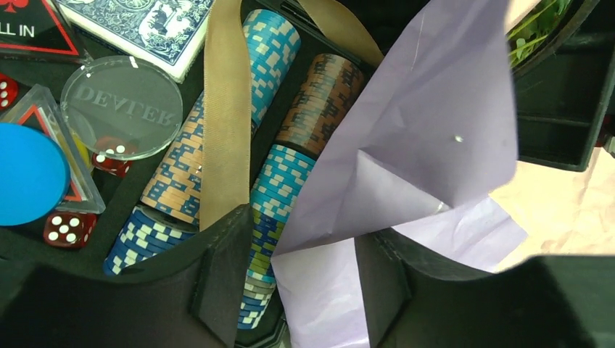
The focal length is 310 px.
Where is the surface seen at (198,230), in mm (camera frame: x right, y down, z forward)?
(-59, 30, 168)

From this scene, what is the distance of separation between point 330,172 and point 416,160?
47 mm

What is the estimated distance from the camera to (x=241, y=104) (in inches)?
6.79

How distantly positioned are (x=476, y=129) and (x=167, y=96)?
6.09 inches

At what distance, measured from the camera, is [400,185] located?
10.9 cm

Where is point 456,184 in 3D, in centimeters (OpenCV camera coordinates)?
(4.9, 0.3, 10.3)

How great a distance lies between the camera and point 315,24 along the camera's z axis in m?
0.217

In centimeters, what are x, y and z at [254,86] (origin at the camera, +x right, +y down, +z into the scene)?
(-3.1, -5.2, 18.3)

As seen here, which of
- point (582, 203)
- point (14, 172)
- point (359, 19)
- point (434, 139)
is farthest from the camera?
point (582, 203)

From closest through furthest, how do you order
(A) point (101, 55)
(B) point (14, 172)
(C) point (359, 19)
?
1. (B) point (14, 172)
2. (A) point (101, 55)
3. (C) point (359, 19)

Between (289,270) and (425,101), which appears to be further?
(289,270)

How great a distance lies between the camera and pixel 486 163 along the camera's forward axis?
0.099 m

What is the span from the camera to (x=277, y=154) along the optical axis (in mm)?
189

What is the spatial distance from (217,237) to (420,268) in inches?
2.50

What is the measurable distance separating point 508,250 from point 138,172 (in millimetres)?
278

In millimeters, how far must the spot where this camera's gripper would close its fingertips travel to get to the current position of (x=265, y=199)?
37

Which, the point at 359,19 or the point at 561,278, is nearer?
the point at 561,278

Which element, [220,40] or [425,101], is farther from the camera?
[220,40]

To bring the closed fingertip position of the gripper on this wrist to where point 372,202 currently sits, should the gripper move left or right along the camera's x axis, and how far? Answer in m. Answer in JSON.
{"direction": "right", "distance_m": 0.026}

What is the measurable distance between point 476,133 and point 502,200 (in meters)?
0.257

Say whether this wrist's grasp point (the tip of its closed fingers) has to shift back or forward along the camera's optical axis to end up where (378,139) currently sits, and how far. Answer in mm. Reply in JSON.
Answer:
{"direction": "back", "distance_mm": 30}

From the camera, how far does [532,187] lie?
1.070 ft

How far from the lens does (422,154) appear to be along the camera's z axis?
4.27 inches

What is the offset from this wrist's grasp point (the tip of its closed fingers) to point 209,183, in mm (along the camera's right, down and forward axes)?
(-48, -14, 16)

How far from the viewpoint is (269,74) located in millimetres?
189

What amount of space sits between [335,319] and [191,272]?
0.458ft

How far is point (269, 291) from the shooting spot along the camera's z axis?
17.7 centimetres
